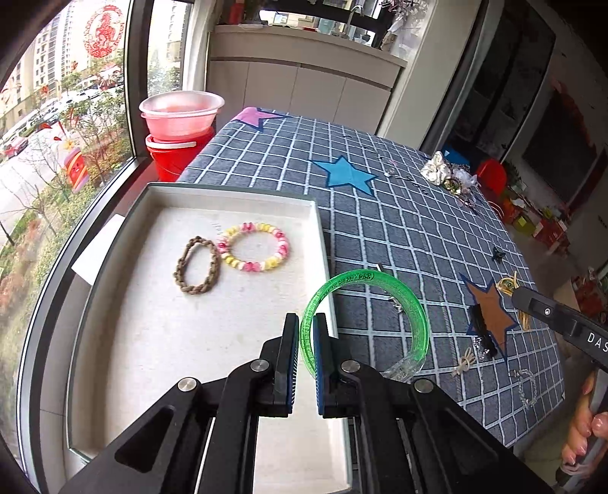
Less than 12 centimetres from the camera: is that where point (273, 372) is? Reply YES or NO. YES
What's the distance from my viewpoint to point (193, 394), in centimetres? 6.0
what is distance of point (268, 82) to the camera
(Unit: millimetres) 1080
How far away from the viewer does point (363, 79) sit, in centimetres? 105.9
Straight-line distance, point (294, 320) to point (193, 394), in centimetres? 6.3
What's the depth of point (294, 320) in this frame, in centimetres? 11.4
